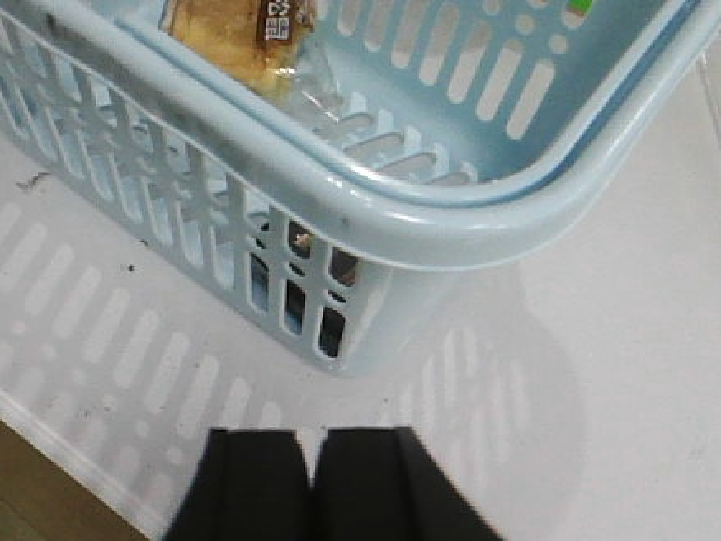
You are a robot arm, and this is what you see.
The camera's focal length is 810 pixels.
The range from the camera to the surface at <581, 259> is 45.0 centimeters.
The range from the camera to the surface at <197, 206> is 32.2 centimeters.
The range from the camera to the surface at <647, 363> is 42.3 centimeters.
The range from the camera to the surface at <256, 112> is 22.5 centimeters.
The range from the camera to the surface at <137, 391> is 37.2 centimeters.
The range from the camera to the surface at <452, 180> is 45.5 centimeters.
